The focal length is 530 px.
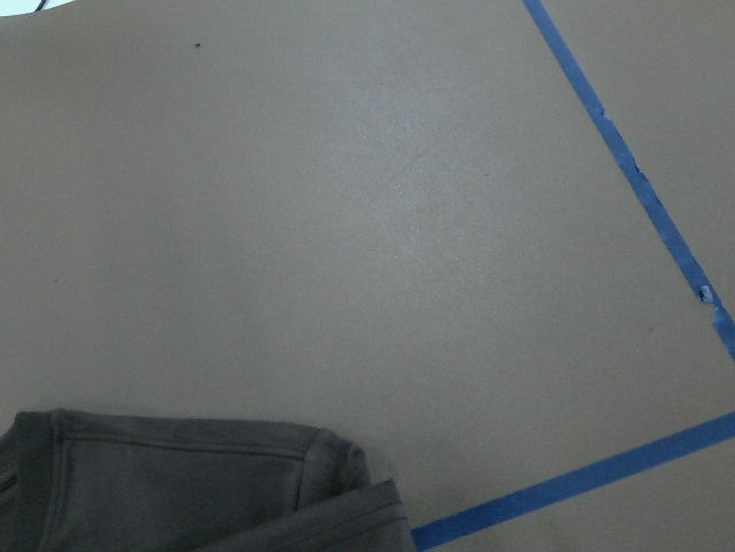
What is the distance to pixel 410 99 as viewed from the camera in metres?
0.325

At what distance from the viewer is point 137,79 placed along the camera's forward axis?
349 mm

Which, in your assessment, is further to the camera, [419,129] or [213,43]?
[213,43]

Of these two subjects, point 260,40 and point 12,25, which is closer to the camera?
point 260,40

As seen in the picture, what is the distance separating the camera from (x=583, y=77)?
1.047 feet

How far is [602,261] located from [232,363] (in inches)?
7.88

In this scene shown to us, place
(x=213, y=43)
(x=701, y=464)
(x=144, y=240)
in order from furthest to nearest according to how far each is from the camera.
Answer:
(x=213, y=43), (x=144, y=240), (x=701, y=464)

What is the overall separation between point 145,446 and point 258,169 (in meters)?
0.164

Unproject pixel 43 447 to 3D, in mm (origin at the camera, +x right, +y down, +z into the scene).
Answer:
(-165, 88, 268)

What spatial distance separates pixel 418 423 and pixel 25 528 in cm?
19.6

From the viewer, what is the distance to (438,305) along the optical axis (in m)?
0.277

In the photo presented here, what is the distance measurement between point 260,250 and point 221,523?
0.139 m

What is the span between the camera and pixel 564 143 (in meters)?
0.305

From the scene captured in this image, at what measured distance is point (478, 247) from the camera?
0.287m

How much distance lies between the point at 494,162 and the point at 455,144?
25 millimetres

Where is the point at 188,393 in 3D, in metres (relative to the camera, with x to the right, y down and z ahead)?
(-0.092, 0.061, 0.272)

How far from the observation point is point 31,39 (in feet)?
1.213

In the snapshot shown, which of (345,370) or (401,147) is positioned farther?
(401,147)

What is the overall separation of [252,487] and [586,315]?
0.185 meters

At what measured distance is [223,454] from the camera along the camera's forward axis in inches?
10.23

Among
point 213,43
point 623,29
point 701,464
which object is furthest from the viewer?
point 213,43

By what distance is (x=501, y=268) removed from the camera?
28.1 centimetres

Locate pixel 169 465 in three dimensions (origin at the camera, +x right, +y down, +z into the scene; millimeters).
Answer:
(-98, 93, 260)
